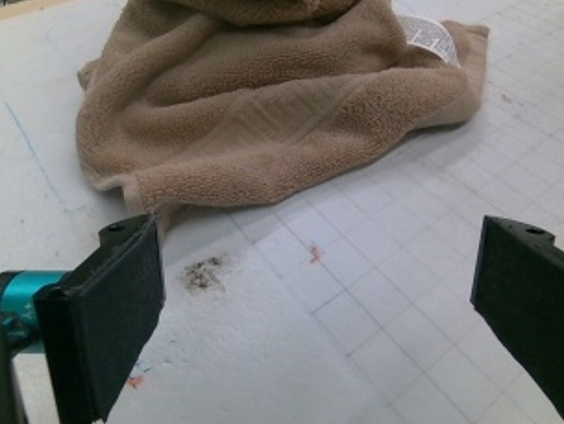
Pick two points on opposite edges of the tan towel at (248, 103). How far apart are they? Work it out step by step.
True span: about 23.6 cm
Opposite edges: (84, 103), (478, 103)
Span in the image = 478 - 84 = 394 px
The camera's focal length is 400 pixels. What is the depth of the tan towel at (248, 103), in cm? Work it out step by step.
Depth = focal length * true span / span in the image = 400 * 23.6 / 394 = 24.0 cm
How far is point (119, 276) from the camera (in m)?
0.079
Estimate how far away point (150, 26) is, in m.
0.250
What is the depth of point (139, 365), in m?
0.166
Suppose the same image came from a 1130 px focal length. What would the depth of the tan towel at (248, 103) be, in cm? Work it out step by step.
Depth = focal length * true span / span in the image = 1130 * 23.6 / 394 = 67.7 cm
